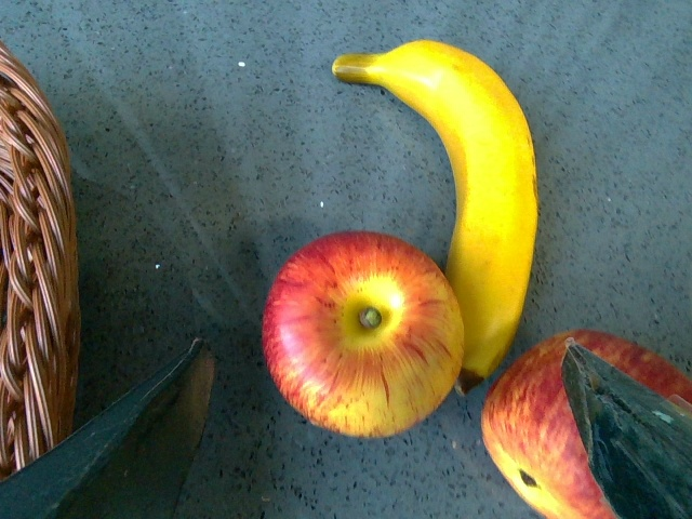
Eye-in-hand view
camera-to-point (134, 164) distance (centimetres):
22.5
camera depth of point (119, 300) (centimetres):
19.9
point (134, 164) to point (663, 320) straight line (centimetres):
27.9
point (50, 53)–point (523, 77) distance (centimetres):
28.0
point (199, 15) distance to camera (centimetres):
26.4
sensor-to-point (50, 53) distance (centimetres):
24.7
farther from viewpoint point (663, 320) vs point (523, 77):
point (523, 77)
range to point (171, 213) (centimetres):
21.6
